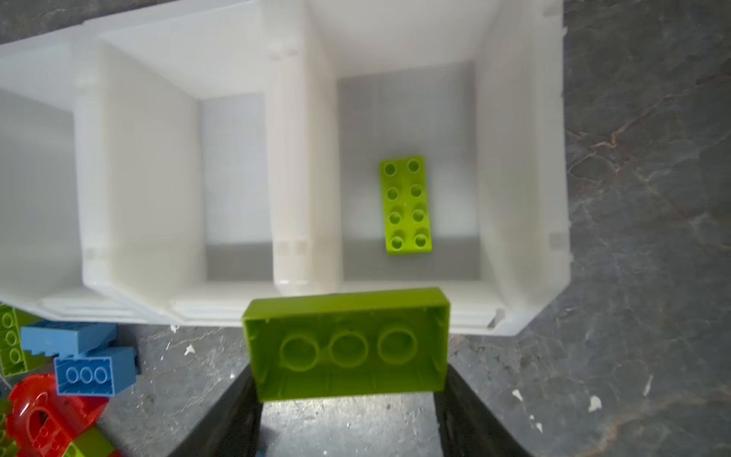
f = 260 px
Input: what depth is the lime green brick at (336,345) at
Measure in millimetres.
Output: ~82 mm
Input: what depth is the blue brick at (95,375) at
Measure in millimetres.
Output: ~224 mm
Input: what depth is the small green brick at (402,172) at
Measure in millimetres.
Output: ~175 mm
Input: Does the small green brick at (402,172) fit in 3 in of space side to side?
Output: yep
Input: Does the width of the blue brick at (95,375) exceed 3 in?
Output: nope
